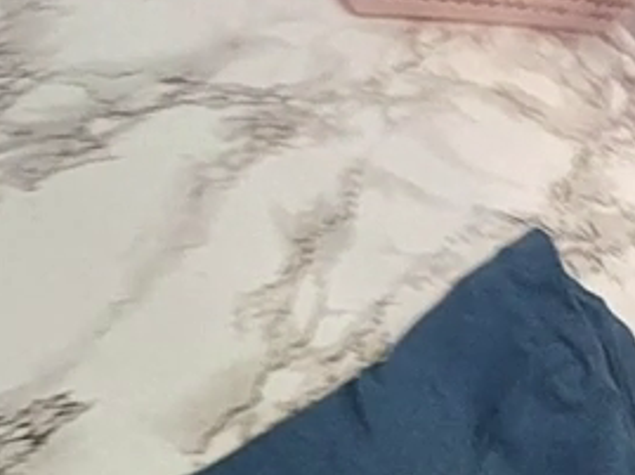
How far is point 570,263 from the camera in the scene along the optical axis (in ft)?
1.481

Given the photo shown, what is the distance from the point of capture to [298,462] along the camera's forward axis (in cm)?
30.7

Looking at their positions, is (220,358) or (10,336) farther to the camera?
(220,358)

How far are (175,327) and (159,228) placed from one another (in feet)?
0.159

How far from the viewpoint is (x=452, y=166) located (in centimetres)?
44.9

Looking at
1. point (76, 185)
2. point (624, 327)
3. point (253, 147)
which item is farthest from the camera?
point (624, 327)

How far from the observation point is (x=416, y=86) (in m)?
0.475

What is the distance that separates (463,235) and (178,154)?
6.21 inches

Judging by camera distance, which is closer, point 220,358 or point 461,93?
point 220,358

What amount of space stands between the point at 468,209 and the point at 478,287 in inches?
2.34

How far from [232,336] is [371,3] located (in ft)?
0.811

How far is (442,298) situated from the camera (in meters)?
0.387

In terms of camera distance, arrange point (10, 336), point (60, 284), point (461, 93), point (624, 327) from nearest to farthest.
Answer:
point (10, 336) < point (60, 284) < point (624, 327) < point (461, 93)

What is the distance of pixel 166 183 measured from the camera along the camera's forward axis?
14.26 inches

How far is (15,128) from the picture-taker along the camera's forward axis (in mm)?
343

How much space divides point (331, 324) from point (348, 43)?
0.192 m

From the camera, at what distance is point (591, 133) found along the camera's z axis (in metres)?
0.532

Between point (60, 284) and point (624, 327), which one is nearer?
point (60, 284)

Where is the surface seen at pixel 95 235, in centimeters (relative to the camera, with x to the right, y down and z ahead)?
(-9.5, -0.1, 33.2)

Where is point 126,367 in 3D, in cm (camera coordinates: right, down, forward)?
(-7.6, 5.2, 30.7)

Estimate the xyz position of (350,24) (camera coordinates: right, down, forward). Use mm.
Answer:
(22, -131, 481)

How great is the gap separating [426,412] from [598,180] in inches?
9.66

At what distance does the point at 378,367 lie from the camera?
0.343 meters
